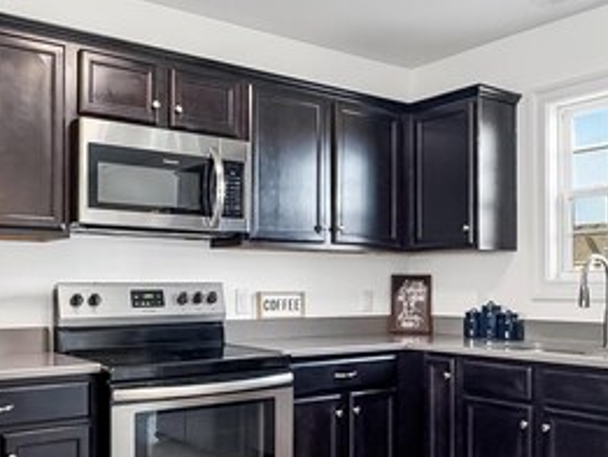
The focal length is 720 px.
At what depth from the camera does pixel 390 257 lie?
4372 millimetres

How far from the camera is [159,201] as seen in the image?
3084 millimetres

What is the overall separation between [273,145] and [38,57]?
112cm

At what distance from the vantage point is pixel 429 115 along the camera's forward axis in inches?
158

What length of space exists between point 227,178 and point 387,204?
1.09 meters

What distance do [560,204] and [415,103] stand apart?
96cm

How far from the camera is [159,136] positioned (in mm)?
3094

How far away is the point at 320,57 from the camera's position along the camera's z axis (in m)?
4.24

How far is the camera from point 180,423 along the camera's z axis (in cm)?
274

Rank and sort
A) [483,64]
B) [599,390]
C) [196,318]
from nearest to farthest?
1. [599,390]
2. [196,318]
3. [483,64]

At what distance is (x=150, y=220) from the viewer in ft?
9.99

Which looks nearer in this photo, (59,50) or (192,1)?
(59,50)

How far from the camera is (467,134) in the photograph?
378 centimetres

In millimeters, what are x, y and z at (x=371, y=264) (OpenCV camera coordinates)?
(410, 228, 4294)

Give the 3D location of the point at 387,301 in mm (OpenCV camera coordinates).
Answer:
(519, 460, 4365)

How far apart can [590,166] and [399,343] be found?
4.36ft

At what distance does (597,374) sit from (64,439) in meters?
2.02

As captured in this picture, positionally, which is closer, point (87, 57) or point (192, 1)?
point (87, 57)

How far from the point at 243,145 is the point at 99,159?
69 centimetres

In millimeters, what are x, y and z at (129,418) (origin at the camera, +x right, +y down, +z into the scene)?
(-631, 696, 2588)

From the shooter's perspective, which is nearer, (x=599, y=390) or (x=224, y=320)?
(x=599, y=390)

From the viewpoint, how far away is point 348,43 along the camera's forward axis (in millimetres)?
4156

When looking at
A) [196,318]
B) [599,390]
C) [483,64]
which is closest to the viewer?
[599,390]
